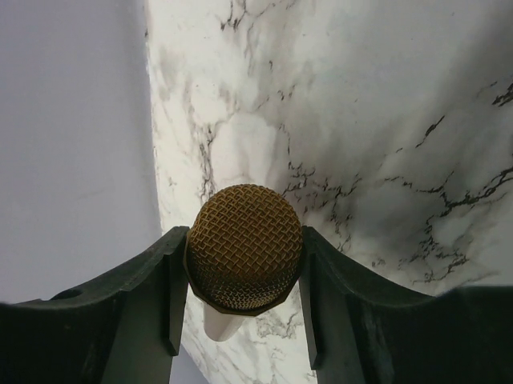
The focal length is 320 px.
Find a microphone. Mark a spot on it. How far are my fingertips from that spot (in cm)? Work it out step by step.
Where the fingertips would meet: at (245, 235), depth ~ 14.9 cm
Microphone: at (243, 258), depth ~ 11.6 cm
Ahead = object depth - fingertip depth = 11.6 - 14.9 = -3.3 cm
Right of the fingertips ~ 0.0 cm
Down from the fingertips ~ 0.4 cm
Straight-line distance = sqrt(ahead**2 + right**2 + down**2) = sqrt((-3.3)**2 + 0.0**2 + 0.4**2) = 3.3 cm
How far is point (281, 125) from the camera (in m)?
0.151
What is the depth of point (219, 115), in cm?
18.7
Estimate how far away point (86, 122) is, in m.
0.238
